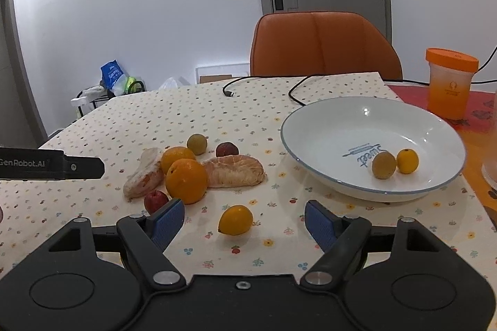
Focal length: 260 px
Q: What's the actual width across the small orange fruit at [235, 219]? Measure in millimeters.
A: 25 mm
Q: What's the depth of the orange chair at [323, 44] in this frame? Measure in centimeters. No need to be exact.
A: 70 cm
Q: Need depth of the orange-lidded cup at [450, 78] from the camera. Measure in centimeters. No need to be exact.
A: 30 cm
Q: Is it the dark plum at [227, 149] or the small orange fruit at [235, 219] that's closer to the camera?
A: The small orange fruit
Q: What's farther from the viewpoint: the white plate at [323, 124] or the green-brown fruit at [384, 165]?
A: The white plate
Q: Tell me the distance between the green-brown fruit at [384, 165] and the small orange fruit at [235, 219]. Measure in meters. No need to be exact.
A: 0.14 m
